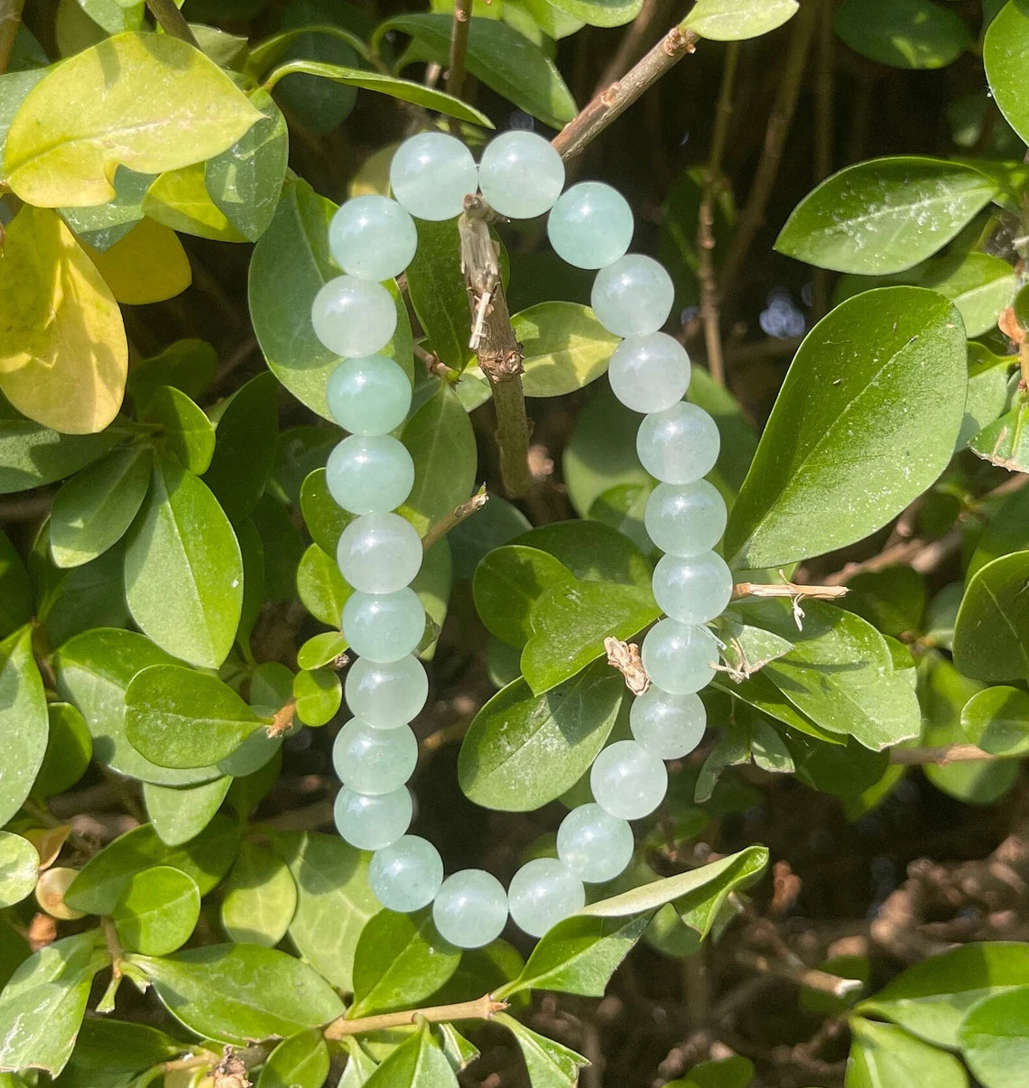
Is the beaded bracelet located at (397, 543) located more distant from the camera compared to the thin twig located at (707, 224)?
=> No.
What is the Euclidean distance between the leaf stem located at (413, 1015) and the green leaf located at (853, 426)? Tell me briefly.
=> Best guess: 3.0 in.
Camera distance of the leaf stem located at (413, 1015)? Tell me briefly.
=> Around 6.6 in.
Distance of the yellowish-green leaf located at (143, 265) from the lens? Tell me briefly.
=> Roughly 6.6 in.
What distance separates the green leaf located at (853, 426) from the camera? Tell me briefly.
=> 6.4 in.
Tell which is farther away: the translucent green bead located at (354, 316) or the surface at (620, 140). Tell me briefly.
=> The surface at (620, 140) sits farther back.
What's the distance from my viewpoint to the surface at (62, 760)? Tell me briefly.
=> Approximately 6.8 in.
